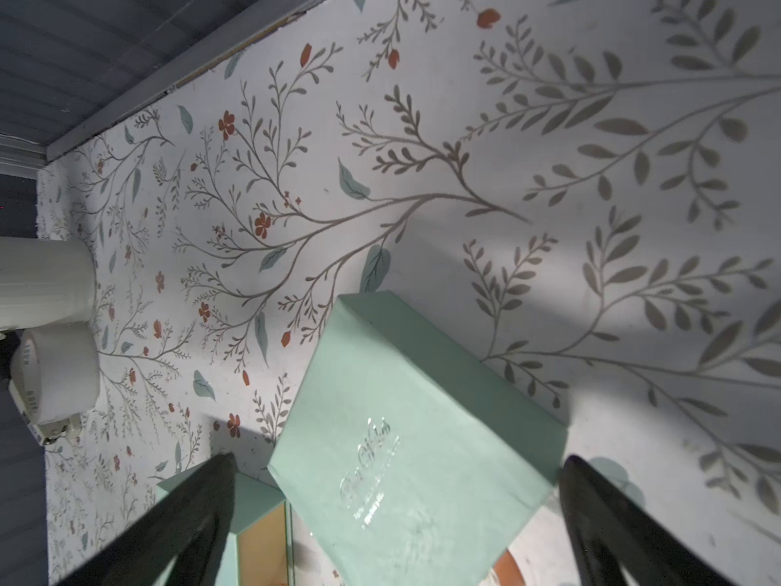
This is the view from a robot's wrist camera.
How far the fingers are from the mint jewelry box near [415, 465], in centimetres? Approximately 0.9 cm.
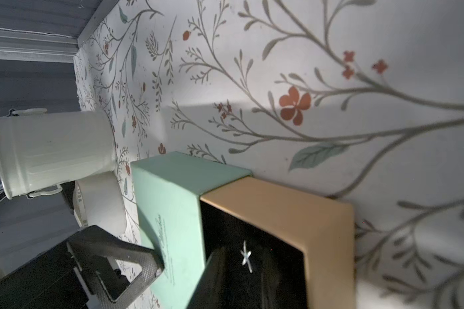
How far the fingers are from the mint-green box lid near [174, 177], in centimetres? Approximately 5.8 cm.
